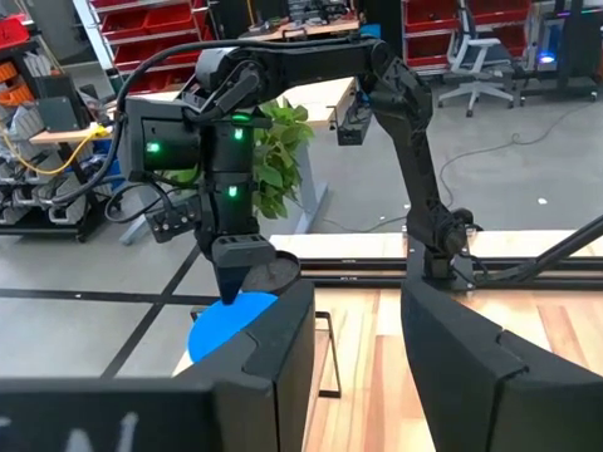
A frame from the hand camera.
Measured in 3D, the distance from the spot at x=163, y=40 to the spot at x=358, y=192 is 3.77 m.
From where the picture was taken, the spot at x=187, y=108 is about 0.40 m away.
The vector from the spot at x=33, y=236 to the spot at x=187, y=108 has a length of 3.30 m.
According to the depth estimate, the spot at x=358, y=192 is 2.85 m from the camera.
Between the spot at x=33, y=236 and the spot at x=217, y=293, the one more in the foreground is the spot at x=217, y=293.
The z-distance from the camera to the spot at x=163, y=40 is 5.17 m.
